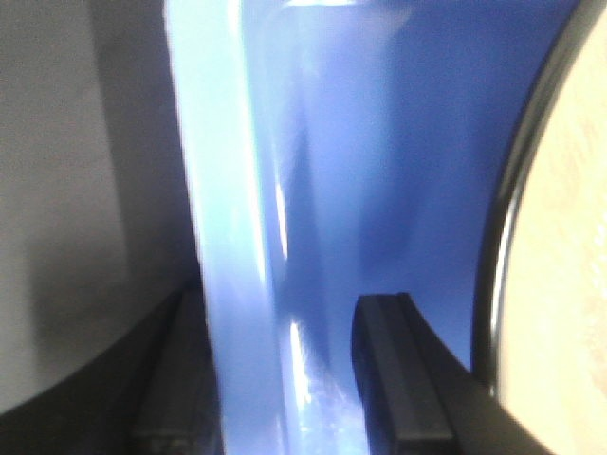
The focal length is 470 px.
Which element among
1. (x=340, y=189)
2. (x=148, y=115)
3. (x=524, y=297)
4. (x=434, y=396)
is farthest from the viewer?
(x=340, y=189)

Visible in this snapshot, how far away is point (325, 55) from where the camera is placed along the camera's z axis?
14.1 cm

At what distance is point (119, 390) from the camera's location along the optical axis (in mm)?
73

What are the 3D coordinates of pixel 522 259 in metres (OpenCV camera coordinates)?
(0.048, 0.010, 0.098)

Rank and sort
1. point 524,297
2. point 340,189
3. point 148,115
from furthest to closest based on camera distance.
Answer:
1. point 340,189
2. point 148,115
3. point 524,297

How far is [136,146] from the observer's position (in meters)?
0.124

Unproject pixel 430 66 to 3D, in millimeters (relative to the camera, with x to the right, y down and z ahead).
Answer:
(42, -43, 143)

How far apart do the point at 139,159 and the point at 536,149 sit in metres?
0.092

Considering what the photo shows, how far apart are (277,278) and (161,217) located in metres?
0.042

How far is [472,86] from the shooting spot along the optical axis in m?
0.145

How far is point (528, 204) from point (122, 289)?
10.2 centimetres

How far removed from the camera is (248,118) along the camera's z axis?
0.338 ft

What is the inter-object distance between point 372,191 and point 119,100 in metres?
0.077

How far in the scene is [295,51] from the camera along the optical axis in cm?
14.0

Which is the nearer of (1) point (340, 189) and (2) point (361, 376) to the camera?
(2) point (361, 376)

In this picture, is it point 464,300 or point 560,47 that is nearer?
point 560,47

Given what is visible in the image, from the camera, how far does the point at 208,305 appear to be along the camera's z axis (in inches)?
4.07

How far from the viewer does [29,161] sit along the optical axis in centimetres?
11.8

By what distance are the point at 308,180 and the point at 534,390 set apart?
80 mm

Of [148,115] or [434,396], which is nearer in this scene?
[434,396]

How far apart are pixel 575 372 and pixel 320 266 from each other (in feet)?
0.236

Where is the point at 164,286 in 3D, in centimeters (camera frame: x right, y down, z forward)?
(-3.5, 2.2, 13.1)

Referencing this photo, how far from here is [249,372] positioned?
0.344 feet
